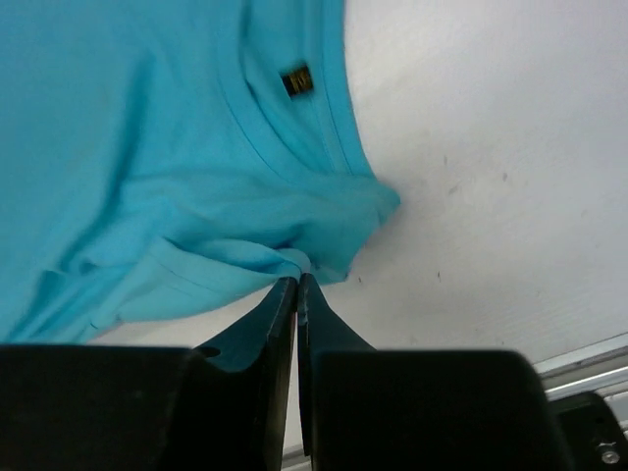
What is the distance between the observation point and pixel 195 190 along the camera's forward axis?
9.08 inches

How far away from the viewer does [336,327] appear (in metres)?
0.092

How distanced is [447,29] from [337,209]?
108 millimetres

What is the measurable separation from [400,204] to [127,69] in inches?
7.08

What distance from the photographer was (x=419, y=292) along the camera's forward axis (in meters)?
0.245

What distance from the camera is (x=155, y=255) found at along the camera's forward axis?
0.777 ft

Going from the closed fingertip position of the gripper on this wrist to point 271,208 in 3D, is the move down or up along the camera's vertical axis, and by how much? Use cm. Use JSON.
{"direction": "up", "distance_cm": 3.5}

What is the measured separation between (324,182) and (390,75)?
2.65 inches

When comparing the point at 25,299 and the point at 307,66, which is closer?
the point at 307,66

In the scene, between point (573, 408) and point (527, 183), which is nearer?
point (527, 183)

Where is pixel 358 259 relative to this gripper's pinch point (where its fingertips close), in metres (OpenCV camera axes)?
(0.035, -0.005, 0.097)

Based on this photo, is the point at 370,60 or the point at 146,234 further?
the point at 146,234

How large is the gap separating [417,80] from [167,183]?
15.7 cm

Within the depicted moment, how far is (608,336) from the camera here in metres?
0.228

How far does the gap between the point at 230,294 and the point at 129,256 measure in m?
0.077

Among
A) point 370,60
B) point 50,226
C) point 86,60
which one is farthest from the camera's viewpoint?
point 50,226

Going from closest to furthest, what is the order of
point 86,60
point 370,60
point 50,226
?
point 370,60
point 86,60
point 50,226

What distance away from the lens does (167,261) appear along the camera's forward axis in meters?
0.235

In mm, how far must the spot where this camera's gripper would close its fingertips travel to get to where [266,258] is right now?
73

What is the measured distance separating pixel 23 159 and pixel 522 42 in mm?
312

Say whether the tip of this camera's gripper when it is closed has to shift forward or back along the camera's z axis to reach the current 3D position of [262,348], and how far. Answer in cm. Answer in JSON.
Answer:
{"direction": "back", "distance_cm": 7.2}

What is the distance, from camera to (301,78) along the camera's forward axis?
20.8 cm

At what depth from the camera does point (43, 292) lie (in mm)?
277

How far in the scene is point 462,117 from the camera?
0.205 metres

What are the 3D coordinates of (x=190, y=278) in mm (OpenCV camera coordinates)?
(-75, 22, 234)

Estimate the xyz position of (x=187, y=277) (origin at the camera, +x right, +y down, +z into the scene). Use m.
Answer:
(-0.077, 0.022, 0.234)

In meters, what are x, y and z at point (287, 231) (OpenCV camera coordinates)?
(-0.015, -0.006, 0.223)
